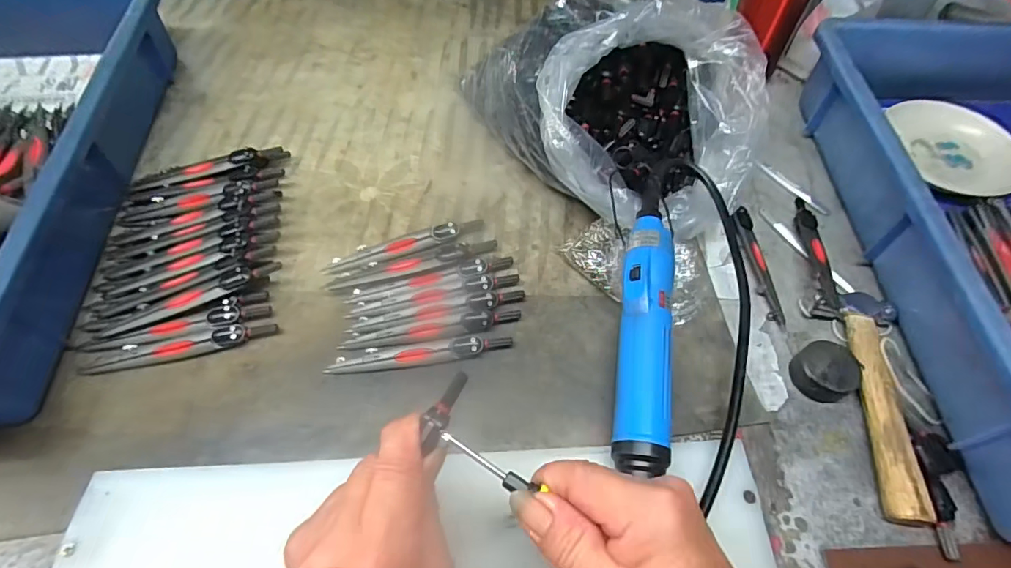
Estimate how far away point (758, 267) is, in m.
0.394
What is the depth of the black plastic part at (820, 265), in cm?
39.6
